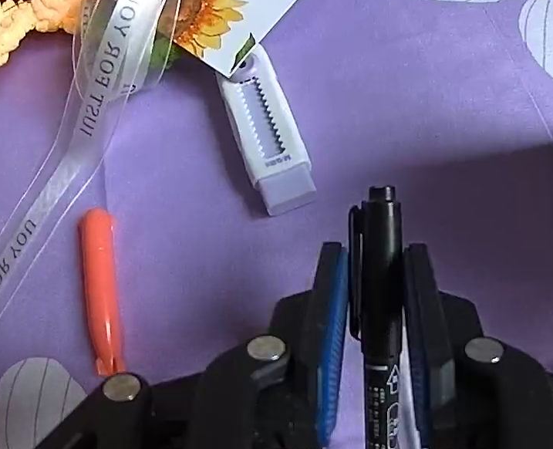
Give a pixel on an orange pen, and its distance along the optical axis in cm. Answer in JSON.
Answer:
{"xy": [103, 292], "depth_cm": 17.8}

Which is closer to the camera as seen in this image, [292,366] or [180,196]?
[292,366]

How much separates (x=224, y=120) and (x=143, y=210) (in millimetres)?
52

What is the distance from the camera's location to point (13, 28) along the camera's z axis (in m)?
0.201

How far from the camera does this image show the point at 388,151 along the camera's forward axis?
187 mm

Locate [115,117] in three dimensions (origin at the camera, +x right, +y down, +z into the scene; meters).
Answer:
(-0.072, -0.044, 0.197)

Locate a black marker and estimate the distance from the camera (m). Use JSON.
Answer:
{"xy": [379, 353], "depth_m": 0.115}

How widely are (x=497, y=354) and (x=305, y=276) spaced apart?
103 mm

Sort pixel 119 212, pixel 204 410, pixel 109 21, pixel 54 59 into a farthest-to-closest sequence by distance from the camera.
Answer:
pixel 54 59, pixel 119 212, pixel 109 21, pixel 204 410

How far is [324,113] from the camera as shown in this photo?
0.647 feet

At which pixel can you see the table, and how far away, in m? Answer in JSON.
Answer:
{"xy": [456, 99], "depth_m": 0.189}

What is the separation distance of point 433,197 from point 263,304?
7.7 cm

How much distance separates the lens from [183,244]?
0.617ft

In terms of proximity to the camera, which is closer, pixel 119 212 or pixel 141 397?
pixel 141 397

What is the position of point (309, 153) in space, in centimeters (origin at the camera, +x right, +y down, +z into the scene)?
(1.3, -2.9, 19.2)

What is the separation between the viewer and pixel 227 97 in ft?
0.623

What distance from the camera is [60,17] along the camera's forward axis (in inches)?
8.44

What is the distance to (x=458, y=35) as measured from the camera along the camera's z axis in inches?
7.85

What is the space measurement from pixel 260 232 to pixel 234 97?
0.055 meters

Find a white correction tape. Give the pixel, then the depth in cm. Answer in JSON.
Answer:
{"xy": [264, 137], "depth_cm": 18.2}

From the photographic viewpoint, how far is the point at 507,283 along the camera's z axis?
16.2 centimetres
